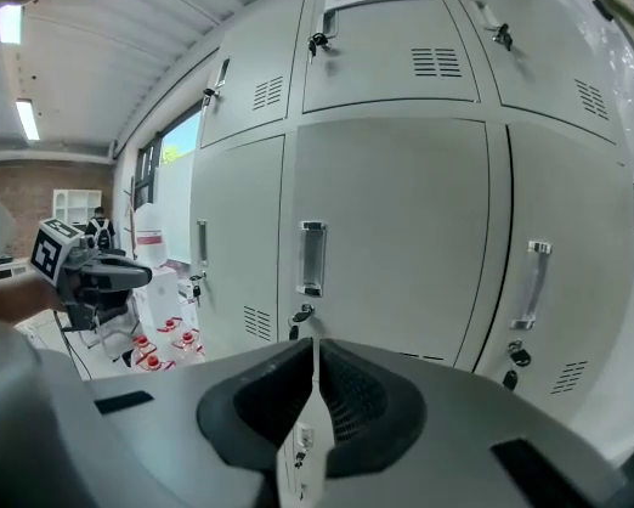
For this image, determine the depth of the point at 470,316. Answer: Around 20.2cm.
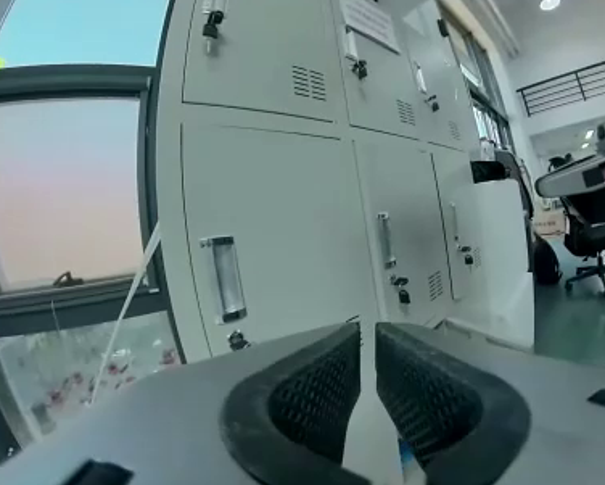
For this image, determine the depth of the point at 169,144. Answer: Around 28.9cm.
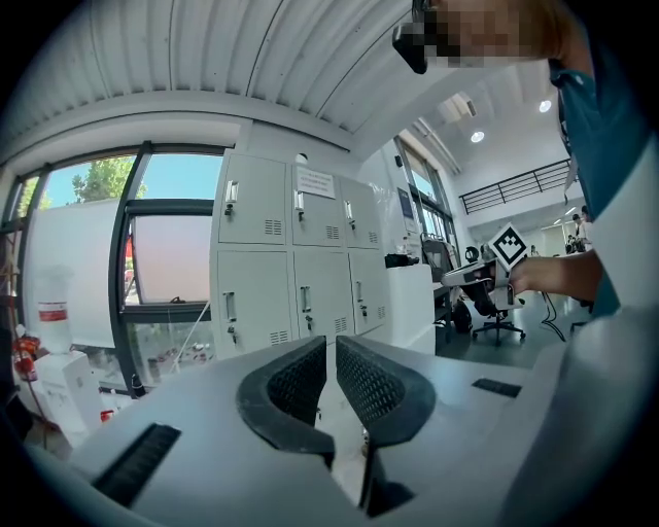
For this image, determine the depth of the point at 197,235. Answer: Around 106.9cm.
